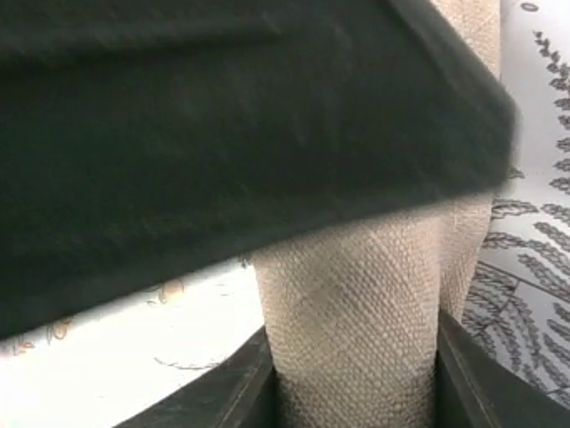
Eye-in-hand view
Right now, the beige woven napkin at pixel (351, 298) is 48mm from the gripper tips.
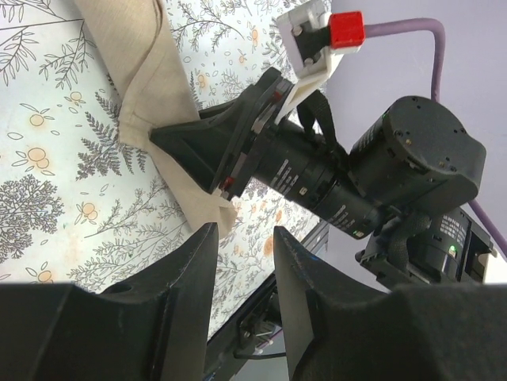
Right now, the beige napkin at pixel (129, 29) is 178mm from the gripper tips.
